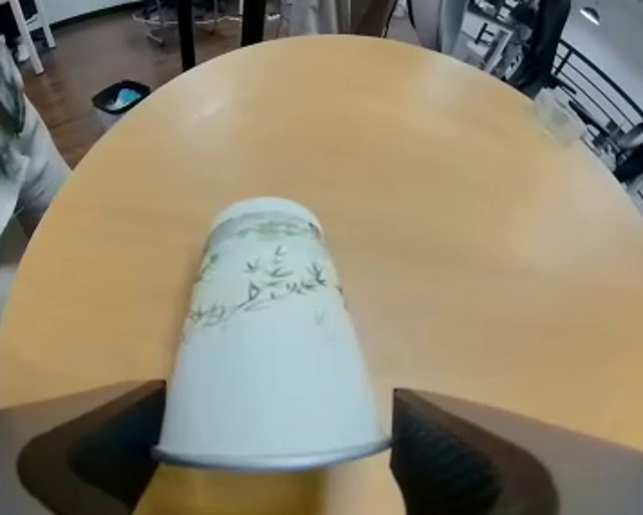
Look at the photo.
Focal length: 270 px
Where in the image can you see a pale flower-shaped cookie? The camera can't see the pale flower-shaped cookie from here.
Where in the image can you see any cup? column 268, row 322
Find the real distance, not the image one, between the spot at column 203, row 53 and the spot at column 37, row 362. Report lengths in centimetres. 243.2 centimeters
